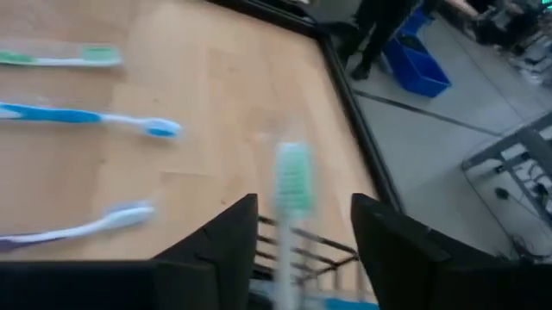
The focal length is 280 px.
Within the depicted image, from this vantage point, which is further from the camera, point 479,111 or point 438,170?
point 479,111

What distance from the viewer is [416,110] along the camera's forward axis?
8.286 ft

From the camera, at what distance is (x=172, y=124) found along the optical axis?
25.5cm

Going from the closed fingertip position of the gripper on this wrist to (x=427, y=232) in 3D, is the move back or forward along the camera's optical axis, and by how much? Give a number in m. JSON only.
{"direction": "back", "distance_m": 0.038}

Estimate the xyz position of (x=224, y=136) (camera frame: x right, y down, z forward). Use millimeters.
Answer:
(-56, -21, 298)

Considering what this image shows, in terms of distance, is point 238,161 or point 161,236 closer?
point 161,236

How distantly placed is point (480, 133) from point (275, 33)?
3.239 metres

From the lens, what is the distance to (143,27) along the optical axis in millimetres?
334

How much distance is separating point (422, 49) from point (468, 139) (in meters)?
1.067

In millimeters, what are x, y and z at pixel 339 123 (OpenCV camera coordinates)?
(90, -48, 406)

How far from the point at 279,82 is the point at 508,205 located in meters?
2.751

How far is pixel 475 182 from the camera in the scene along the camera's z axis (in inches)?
89.28

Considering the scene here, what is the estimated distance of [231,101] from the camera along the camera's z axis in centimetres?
33.2

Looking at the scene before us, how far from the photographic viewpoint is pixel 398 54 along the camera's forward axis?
2708mm

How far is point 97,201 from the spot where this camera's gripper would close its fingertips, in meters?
0.179

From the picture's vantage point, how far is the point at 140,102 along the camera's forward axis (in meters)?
0.274

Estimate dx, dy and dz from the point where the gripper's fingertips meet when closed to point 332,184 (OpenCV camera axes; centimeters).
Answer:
(5.5, 1.5, 22.2)

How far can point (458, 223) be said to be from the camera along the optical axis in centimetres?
185.2

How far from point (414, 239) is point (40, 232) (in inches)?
8.88

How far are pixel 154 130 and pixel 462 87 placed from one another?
402.2 cm

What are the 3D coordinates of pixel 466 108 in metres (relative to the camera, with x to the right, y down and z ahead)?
(2.094, -0.535, 3.058)

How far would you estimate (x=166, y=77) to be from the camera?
12.10 inches

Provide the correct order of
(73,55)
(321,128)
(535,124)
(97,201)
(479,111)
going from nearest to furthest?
(97,201) → (73,55) → (321,128) → (535,124) → (479,111)

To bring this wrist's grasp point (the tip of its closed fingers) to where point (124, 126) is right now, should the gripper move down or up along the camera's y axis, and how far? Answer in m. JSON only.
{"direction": "up", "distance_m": 0.046}

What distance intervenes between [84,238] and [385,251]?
20.3cm

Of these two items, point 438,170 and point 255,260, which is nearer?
point 255,260

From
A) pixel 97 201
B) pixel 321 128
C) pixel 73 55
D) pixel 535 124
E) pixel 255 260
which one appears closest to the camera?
pixel 97 201
